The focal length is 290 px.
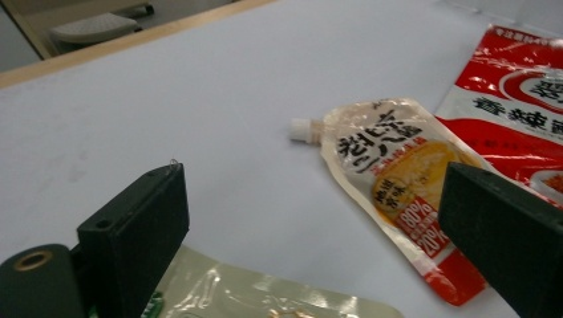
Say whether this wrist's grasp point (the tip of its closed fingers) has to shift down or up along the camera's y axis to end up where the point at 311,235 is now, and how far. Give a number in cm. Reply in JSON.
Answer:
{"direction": "down", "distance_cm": 4.1}

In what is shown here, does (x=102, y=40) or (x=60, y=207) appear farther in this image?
(x=102, y=40)

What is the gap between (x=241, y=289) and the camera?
163mm

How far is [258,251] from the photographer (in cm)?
17.8

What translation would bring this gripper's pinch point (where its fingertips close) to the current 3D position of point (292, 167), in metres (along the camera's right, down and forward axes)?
(-0.001, -0.001, 0.107)

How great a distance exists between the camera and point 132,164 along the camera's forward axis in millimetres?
229

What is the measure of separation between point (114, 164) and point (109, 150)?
19 millimetres

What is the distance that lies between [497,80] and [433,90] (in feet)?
0.200

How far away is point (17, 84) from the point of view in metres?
0.312

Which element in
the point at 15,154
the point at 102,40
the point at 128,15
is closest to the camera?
the point at 15,154

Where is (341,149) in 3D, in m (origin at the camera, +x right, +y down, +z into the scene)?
(0.046, -0.008, 0.220)

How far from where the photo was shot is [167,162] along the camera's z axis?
22.9 cm

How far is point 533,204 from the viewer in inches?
2.70

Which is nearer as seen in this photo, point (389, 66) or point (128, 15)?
point (389, 66)

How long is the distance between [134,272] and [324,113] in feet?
0.717

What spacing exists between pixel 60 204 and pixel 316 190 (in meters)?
0.185

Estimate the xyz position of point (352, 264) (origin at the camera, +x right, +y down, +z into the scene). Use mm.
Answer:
(42, 62, 170)

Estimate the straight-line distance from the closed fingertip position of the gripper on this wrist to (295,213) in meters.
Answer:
0.086

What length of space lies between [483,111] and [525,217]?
212 mm

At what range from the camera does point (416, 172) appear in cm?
18.5

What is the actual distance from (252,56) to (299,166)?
0.570ft

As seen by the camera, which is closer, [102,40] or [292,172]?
[292,172]

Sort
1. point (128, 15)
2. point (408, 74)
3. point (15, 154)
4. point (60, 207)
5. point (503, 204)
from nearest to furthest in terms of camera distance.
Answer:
point (503, 204) < point (60, 207) < point (15, 154) < point (408, 74) < point (128, 15)

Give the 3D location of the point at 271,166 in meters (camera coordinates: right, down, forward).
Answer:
(-0.008, 0.006, 0.222)

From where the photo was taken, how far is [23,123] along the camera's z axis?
0.268m

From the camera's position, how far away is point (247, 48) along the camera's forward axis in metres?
0.345

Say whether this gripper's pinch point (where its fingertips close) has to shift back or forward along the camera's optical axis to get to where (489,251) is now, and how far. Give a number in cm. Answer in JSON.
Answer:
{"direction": "back", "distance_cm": 3.7}
